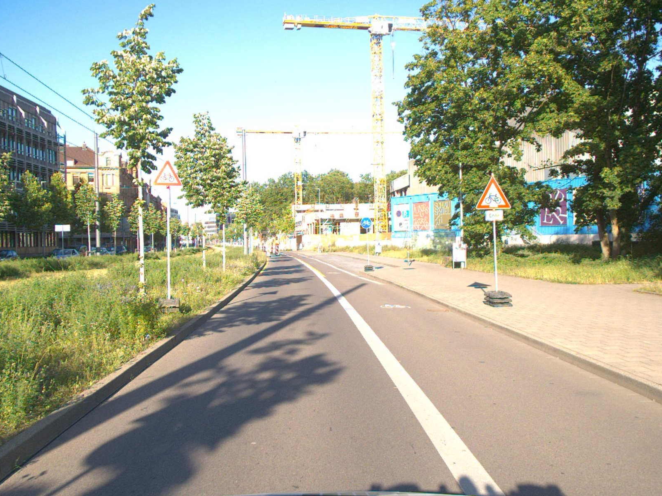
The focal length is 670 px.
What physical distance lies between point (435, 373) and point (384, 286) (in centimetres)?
1685

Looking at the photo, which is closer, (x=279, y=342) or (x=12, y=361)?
(x=12, y=361)

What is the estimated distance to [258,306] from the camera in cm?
1632

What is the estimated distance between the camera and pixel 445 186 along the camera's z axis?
34.4m

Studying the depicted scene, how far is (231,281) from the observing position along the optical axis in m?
23.1

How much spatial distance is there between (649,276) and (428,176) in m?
18.4

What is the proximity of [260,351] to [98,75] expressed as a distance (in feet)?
25.1

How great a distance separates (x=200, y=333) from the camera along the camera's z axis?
11.2 meters

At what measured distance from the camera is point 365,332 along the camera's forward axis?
11733mm

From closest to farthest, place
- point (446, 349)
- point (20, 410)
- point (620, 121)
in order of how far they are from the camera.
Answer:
point (20, 410) < point (446, 349) < point (620, 121)

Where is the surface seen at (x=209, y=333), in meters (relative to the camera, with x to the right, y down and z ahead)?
(-2.04, 1.38, 11.22)

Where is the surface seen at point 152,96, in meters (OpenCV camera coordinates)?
(-3.85, -3.12, 14.38)

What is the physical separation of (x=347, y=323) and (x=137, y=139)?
580 cm

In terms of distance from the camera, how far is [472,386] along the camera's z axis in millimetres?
7261

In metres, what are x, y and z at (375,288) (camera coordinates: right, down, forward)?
(1.58, 1.37, 23.68)

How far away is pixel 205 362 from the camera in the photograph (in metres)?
8.56

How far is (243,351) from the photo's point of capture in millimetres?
9516

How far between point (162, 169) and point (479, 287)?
38.6 ft

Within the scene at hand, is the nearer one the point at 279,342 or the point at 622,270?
the point at 279,342

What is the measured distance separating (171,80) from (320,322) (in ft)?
19.8

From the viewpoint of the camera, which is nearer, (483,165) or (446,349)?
(446,349)

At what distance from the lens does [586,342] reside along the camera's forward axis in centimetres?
980

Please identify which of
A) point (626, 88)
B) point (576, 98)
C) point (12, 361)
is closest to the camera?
point (12, 361)
